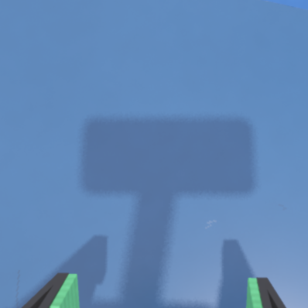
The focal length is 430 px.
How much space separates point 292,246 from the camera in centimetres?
16.6

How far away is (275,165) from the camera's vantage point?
177 millimetres

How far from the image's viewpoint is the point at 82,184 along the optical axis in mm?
188

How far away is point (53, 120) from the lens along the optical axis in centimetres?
19.9

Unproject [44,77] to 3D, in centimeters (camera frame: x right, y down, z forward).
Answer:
(-5.0, -3.5, 20.7)

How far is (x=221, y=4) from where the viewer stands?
0.676 feet

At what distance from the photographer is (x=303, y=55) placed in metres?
0.19

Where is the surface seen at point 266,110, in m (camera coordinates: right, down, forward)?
(0.049, -0.019, 0.186)

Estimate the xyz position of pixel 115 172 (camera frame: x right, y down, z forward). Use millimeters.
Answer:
(-16, 8, 187)

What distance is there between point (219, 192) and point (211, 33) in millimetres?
76

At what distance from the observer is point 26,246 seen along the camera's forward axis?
7.19 inches

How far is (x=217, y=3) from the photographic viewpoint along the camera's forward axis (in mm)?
206

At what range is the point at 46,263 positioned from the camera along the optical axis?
0.18m
